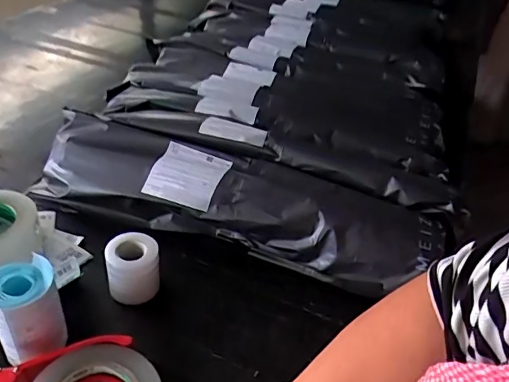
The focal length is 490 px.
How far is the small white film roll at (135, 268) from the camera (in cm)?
59.4
